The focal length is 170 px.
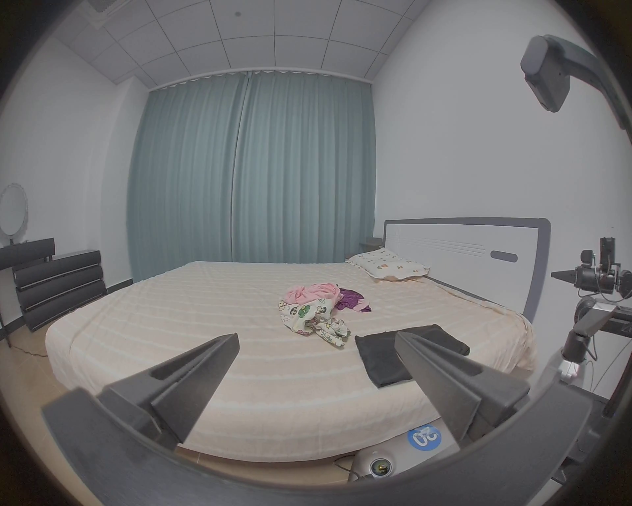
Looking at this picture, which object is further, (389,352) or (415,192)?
(415,192)

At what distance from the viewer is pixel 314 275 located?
1.243m

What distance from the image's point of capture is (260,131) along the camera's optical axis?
66.04 inches

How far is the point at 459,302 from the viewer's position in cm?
70.6

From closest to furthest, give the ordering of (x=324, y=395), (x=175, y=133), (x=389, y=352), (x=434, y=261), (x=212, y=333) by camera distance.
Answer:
(x=324, y=395)
(x=389, y=352)
(x=212, y=333)
(x=434, y=261)
(x=175, y=133)

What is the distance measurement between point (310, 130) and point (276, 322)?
2077 mm

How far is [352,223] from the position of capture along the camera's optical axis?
2.034 metres

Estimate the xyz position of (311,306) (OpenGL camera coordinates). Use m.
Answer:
(-0.009, -0.174, -0.544)

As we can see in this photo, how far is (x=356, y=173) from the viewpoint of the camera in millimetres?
1946

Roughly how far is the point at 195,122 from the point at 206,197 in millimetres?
1036

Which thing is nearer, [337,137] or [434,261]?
[434,261]

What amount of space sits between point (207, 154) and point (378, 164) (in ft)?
6.741

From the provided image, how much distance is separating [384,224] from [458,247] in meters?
0.952

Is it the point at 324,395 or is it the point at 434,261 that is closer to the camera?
the point at 324,395

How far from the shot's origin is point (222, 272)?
1.183 metres

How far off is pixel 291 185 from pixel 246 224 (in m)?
0.663

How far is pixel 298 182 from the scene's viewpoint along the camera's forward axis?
1.844 metres

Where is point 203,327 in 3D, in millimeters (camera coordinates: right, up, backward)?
(-387, -259, -500)

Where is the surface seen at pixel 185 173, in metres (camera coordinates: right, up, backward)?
(-1.540, 0.950, -1.613)

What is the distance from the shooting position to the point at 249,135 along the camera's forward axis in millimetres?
1666

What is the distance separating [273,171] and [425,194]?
60.65 inches

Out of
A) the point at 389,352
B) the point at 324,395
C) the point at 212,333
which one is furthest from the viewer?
the point at 212,333

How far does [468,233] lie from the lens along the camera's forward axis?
2.544ft
